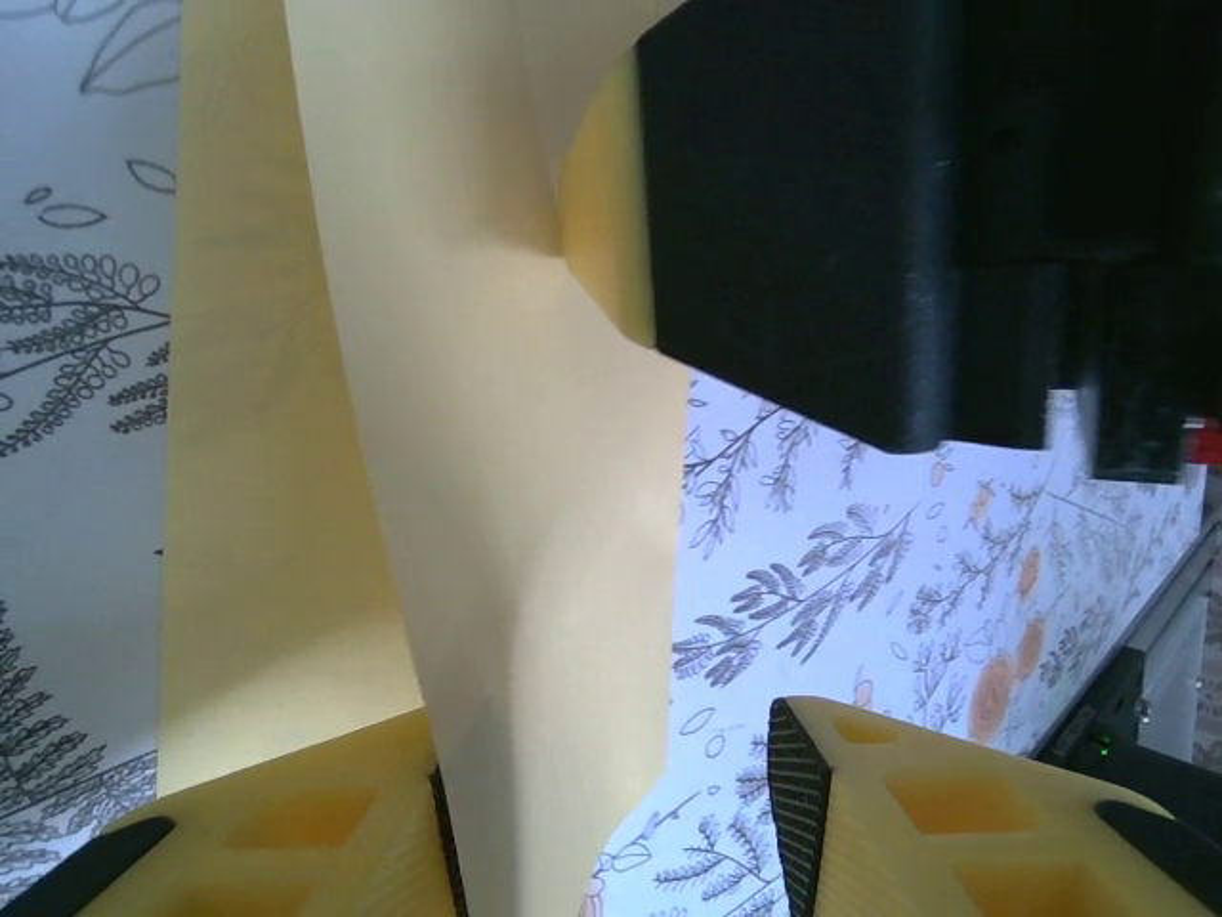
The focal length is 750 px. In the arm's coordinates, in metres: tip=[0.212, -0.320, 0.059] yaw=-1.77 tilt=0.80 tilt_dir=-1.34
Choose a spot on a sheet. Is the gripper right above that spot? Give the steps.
Sheet: pixel (516, 574)
Where the gripper would land: (482, 652)
Error right in the image ≈ 0.011 m
Error up in the image ≈ 0.009 m
Image right, in the arm's axes = (cos(yaw), sin(yaw)) = (cos(-1.77), sin(-1.77)) = (-0.198, -0.980)
Image up, in the arm's axes = (-sin(yaw), cos(yaw)) = (0.980, -0.198)
Move = error right * image right + error up * image up = 0.011 * (-0.198, -0.980) + 0.009 * (0.980, -0.198) = (0.007, -0.013) m
New position = tip + move = (0.212, -0.320) + (0.007, -0.013) = (0.219, -0.333) m
Distance to move = sqrt(0.007^2 + (-0.013)^2) = 0.015 m
Lined up (within 0.02 m)? 0.015 < 0.02, so yes
